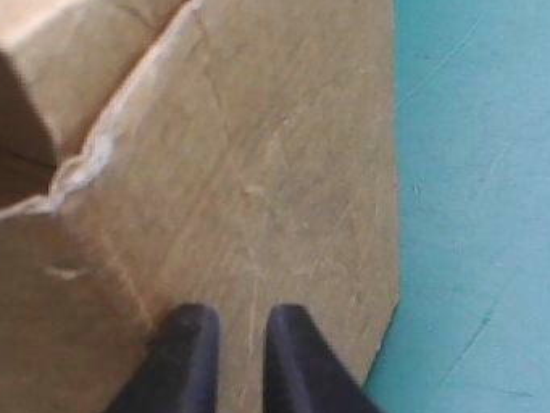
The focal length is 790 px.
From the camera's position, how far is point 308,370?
99 millimetres

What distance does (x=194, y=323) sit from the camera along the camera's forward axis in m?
0.11

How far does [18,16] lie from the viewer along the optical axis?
0.304ft

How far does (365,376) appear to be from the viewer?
0.885 ft

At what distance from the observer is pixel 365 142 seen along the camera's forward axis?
0.19 meters

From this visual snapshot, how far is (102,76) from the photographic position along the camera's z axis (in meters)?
0.10

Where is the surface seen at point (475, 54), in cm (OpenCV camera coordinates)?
(7.7, -5.9, 30.9)

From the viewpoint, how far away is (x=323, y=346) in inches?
4.16

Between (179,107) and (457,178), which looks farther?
(457,178)

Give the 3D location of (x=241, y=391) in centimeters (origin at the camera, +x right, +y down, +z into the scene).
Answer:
(-0.7, 3.5, 15.4)

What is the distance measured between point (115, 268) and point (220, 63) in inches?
1.35

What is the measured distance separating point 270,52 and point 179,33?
0.091 feet

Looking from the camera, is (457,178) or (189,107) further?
(457,178)

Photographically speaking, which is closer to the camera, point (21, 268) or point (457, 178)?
point (21, 268)

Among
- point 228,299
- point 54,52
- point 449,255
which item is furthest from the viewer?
point 449,255

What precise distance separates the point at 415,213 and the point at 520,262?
3.8 centimetres

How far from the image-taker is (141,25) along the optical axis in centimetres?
10.3

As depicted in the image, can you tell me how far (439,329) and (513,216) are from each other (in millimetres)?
47

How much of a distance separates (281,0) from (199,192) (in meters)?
0.03

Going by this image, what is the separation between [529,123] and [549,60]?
0.03 m

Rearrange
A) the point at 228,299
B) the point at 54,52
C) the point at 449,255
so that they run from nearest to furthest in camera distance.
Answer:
the point at 54,52, the point at 228,299, the point at 449,255

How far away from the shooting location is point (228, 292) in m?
0.14

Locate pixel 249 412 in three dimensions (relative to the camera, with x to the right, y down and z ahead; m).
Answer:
(-0.005, 0.041, 0.162)
